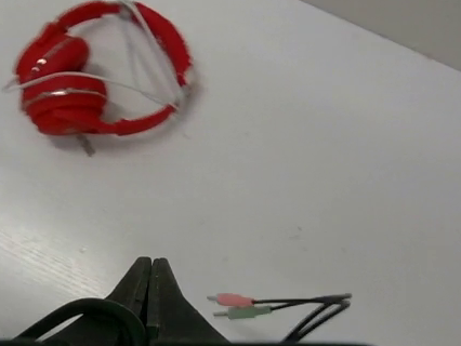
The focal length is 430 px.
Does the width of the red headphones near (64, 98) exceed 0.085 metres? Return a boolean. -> true
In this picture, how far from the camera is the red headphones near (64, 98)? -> 42.7 centimetres
